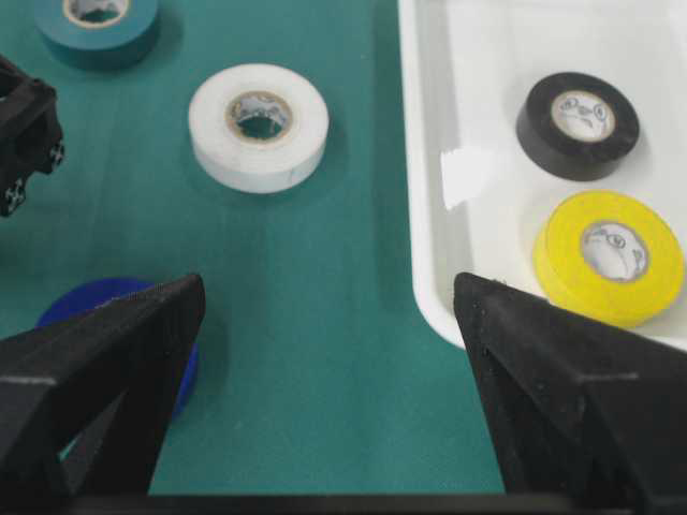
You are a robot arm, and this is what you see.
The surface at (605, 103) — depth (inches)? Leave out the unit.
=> 15.9
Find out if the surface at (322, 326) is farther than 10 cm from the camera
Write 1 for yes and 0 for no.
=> 1
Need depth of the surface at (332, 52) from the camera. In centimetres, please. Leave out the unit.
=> 42.9
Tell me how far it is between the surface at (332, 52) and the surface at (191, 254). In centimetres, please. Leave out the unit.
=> 16.3
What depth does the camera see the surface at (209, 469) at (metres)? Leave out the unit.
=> 0.305
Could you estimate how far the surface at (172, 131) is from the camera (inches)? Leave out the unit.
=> 15.3
